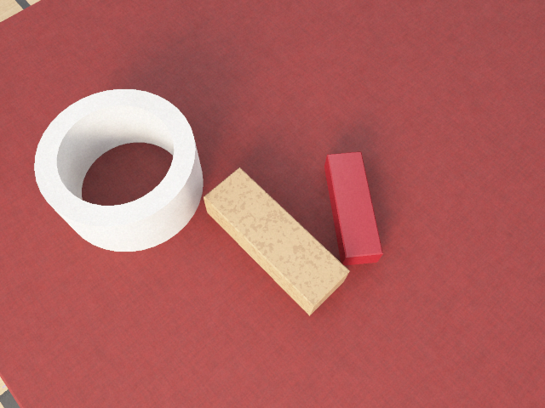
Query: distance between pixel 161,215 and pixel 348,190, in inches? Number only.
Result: 5.1
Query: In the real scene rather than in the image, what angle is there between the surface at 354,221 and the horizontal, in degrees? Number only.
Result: 0
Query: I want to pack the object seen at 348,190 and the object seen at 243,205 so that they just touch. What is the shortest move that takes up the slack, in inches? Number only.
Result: 0.3
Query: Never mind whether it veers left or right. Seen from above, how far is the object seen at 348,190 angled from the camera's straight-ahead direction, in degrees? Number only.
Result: 9
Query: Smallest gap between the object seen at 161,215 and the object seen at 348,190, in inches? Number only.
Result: 3.6
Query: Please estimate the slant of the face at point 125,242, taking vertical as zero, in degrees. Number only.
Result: 0
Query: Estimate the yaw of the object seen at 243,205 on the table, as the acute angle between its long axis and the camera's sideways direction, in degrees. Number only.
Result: 46
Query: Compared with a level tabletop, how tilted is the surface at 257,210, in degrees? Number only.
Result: 0
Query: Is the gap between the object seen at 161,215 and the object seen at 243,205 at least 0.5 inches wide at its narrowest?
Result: no
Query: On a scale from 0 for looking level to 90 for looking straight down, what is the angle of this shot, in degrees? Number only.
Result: 66
